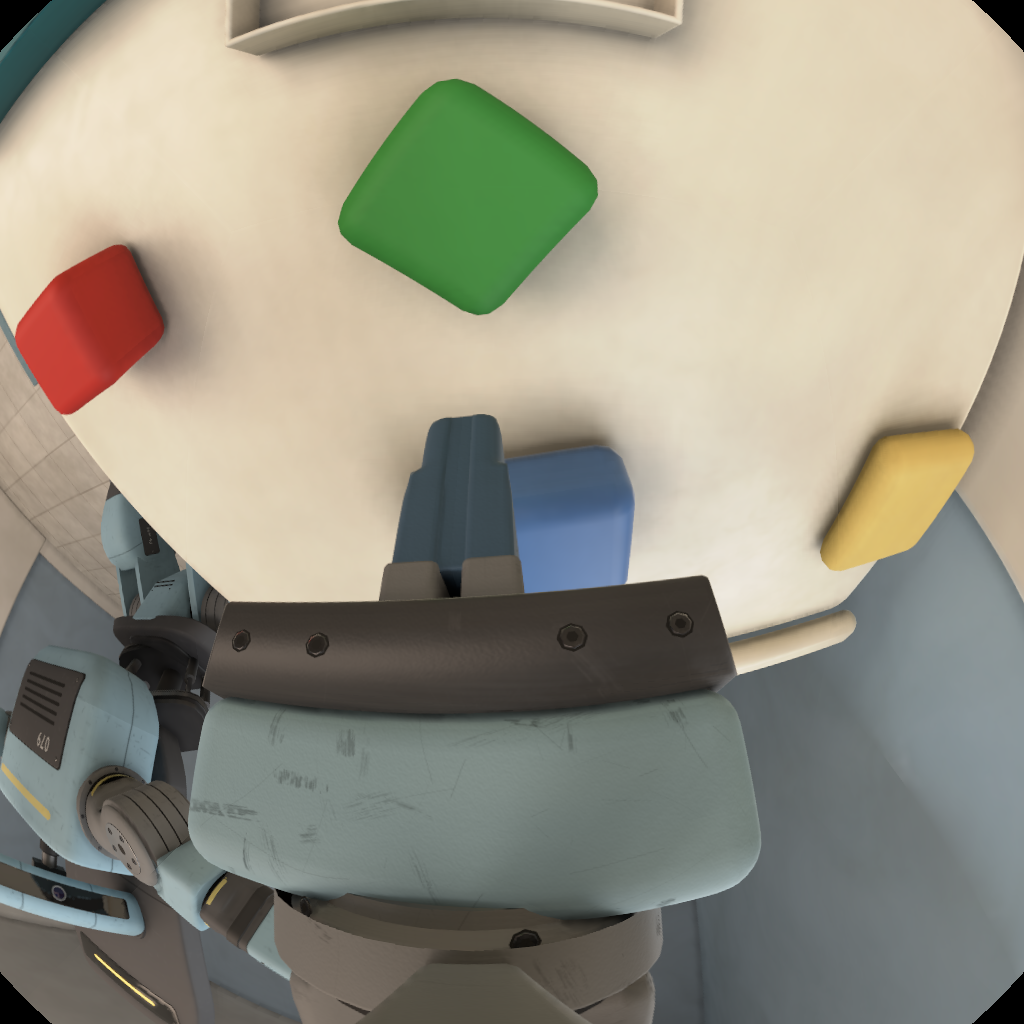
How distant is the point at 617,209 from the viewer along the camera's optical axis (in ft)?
0.432

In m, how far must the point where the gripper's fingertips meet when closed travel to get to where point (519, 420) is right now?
0.088

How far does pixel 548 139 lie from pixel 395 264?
5.6cm

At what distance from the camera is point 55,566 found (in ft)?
5.396

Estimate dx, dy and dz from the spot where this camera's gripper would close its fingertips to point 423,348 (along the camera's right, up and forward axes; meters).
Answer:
(-0.028, 0.059, 0.046)

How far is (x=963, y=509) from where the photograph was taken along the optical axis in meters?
0.276

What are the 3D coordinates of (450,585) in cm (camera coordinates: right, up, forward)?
(-1.3, -1.6, 8.6)

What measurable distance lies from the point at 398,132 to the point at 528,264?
54 millimetres

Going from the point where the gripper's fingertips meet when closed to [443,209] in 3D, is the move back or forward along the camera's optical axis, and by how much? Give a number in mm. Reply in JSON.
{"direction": "back", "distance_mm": 41}

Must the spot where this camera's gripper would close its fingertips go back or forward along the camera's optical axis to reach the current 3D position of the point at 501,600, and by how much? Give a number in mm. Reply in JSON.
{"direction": "back", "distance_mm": 62}

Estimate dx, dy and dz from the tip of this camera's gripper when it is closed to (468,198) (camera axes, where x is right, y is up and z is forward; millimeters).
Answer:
(1, 67, -43)

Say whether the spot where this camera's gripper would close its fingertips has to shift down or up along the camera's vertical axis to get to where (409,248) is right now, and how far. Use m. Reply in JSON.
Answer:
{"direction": "up", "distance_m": 0.057}

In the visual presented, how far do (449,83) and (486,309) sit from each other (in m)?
0.070

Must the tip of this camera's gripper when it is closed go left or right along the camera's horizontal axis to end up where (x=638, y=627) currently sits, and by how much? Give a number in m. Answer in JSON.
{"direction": "right", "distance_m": 0.033}

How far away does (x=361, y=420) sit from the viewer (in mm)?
203

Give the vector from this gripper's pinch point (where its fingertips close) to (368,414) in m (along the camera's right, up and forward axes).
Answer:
(-0.061, 0.035, 0.071)

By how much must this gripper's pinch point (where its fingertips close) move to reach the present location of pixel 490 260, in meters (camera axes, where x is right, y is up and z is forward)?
(0.007, 0.055, -0.029)

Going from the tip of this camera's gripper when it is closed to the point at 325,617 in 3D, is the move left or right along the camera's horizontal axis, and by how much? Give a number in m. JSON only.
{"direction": "left", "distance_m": 0.021}

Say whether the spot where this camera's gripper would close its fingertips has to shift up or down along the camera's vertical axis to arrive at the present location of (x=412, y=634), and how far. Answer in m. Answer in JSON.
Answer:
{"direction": "down", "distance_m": 0.035}

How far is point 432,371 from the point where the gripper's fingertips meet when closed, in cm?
7.9
